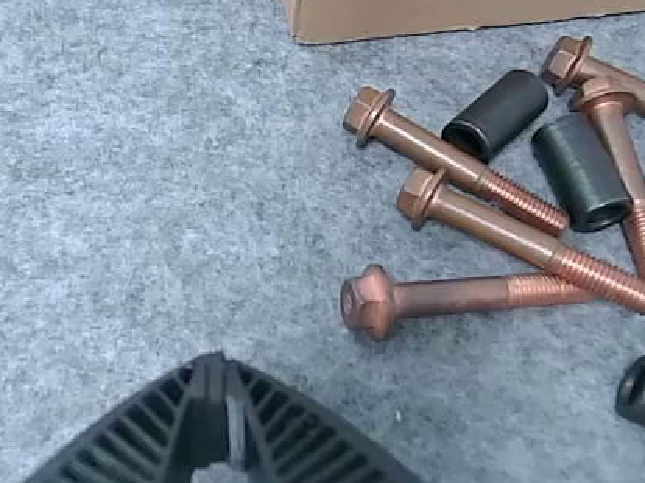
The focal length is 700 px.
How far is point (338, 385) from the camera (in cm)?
18.7
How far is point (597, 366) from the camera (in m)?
0.196
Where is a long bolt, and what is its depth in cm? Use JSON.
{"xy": [427, 195], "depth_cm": 20.3}
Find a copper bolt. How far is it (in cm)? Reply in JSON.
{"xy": [371, 117], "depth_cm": 22.0}
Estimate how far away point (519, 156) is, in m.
0.232
